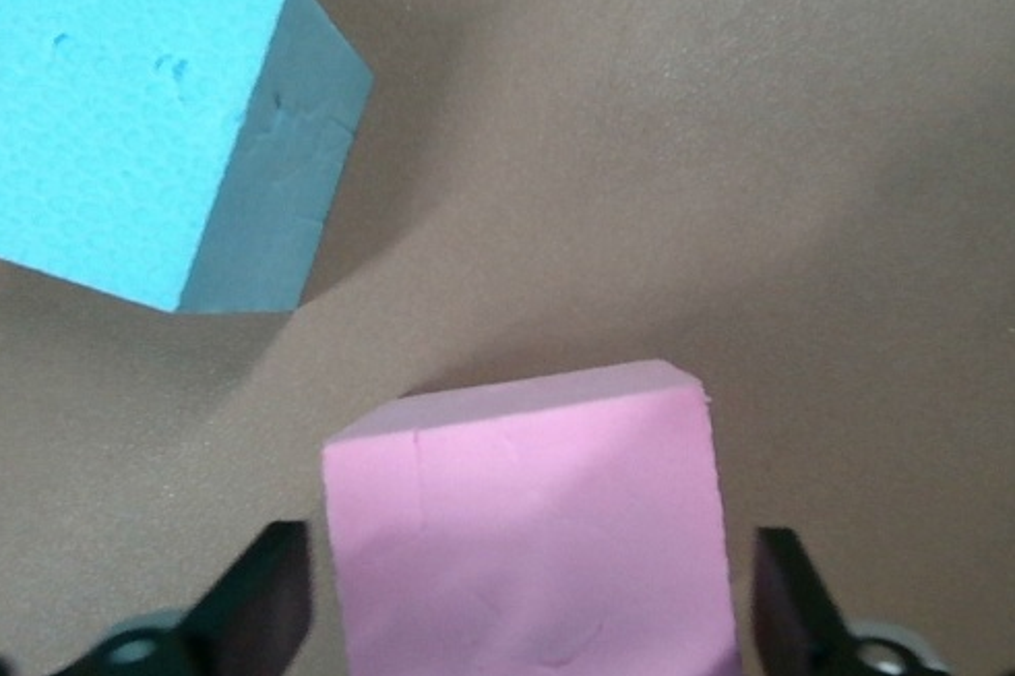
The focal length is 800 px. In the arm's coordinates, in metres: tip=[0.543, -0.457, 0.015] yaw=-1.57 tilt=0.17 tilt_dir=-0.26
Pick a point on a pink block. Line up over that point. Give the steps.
Pink block: at (526, 563)
Spot straight below the gripper: (533, 572)
Offset right in the picture ≈ 0.000 m
Offset up in the picture ≈ 0.013 m
Picture right, in the arm's axes = (cos(yaw), sin(yaw)) = (cos(-1.57), sin(-1.57)) = (0.001, -1.000)
Picture up, in the arm's axes = (-sin(yaw), cos(yaw)) = (1.000, 0.001)
Move = offset right × picture right + offset up × picture up = 0.000 × (0.001, -1.000) + 0.013 × (1.000, 0.001) = (0.013, 0.000) m
New position = tip + move = (0.543, -0.457) + (0.013, 0.000) = (0.556, -0.457) m
Length of the move = √(0.013² + 0.000²) = 0.013 m
Lined up already (within 0.02 m)? 0.013 < 0.02, so yes
